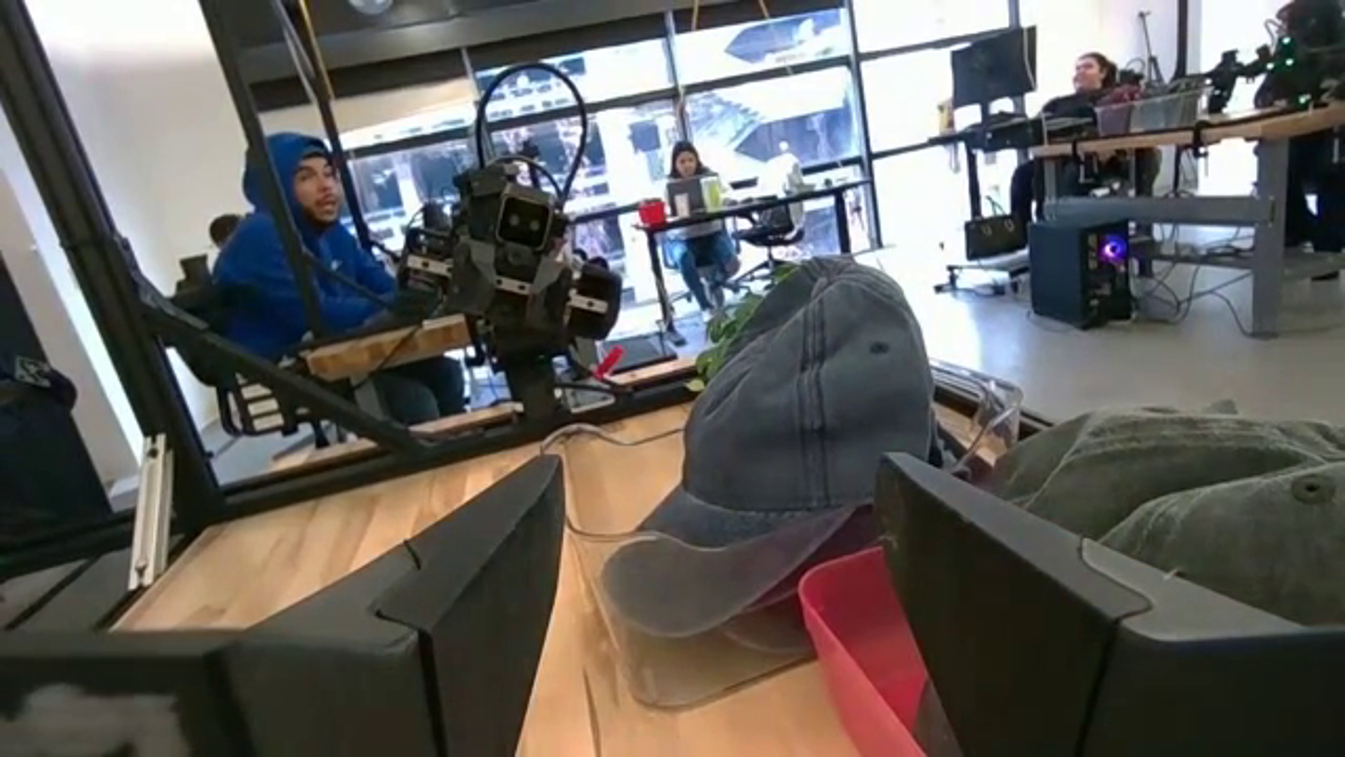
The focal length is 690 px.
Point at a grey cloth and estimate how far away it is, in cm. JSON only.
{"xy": [1203, 490], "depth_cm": 22.7}
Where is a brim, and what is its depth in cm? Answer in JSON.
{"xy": [707, 558], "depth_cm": 34.6}
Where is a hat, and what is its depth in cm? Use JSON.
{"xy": [814, 402], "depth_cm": 35.4}
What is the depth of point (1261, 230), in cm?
279.0
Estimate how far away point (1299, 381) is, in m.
2.404
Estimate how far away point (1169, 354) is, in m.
2.856
